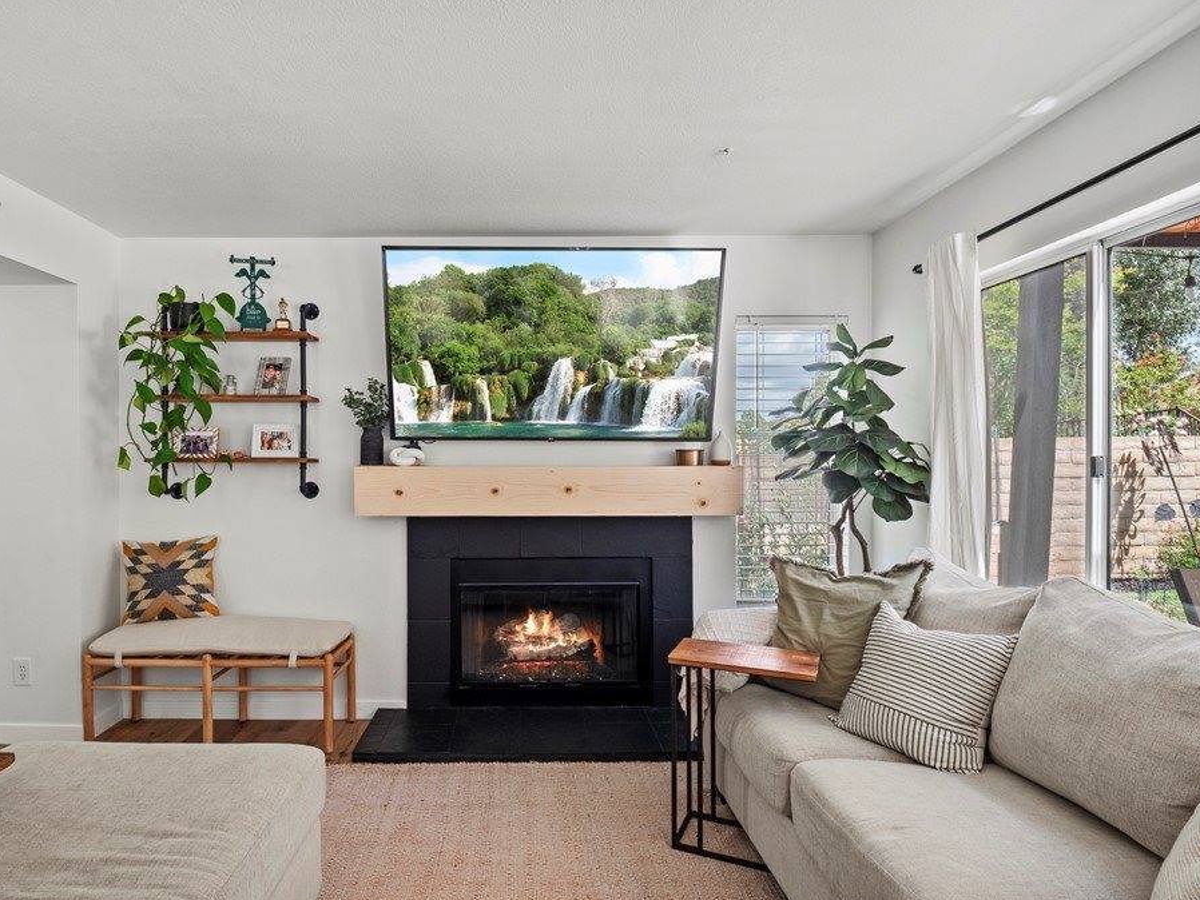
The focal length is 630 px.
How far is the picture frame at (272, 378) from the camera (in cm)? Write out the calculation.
Endpoints: (272, 356), (272, 395)
Real size ≈ 18.9 cm
Apparent size = 395 − 356 = 39 px
Distance from the camera = focal length × real size / apparent size = 630 × 18.9 / 39 = 305.3 cm
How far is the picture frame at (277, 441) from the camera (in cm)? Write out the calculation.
Endpoints: (251, 441), (296, 441)
Real size ≈ 22.0 cm
Apparent size = 296 − 251 = 45 px
Distance from the camera = focal length × real size / apparent size = 630 × 22.0 / 45 = 308.0 cm
